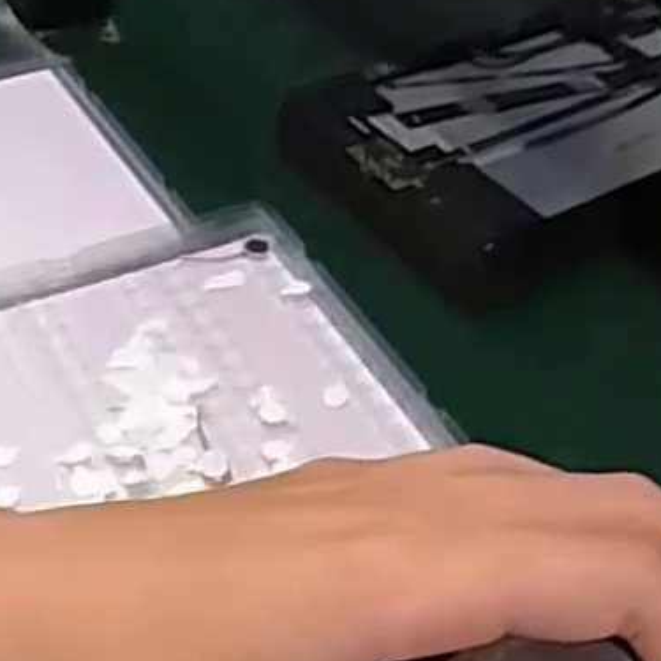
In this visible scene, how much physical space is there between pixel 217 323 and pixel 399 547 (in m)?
0.244

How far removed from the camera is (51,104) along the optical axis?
1.912ft

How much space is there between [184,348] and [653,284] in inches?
9.61

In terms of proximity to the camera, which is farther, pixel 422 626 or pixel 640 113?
pixel 640 113

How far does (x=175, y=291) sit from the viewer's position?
0.443 metres

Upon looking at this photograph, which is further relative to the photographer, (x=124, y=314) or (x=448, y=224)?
(x=448, y=224)

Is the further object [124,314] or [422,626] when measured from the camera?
[124,314]

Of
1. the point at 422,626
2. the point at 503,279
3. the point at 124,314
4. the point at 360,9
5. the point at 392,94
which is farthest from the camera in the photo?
the point at 360,9

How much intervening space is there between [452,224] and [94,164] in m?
0.201

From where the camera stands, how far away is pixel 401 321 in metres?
0.483

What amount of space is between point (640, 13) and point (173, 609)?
543 mm

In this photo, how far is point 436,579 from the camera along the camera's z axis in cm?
19.2

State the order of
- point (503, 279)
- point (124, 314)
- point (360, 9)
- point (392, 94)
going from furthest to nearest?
point (360, 9) > point (392, 94) > point (503, 279) > point (124, 314)

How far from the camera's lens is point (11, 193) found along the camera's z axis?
0.594 metres

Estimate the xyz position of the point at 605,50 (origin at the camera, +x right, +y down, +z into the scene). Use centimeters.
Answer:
(14.6, -14.8, 62.5)

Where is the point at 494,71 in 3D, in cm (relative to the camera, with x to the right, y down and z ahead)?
(8.3, -13.0, 59.8)

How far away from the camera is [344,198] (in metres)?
0.524

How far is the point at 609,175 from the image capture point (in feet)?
1.754

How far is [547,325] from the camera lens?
493mm

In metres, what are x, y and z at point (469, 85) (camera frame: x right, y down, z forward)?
(0.070, -0.121, 0.589)

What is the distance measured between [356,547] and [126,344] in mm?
236

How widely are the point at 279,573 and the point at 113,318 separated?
0.246 metres

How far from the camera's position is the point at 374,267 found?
0.502 metres
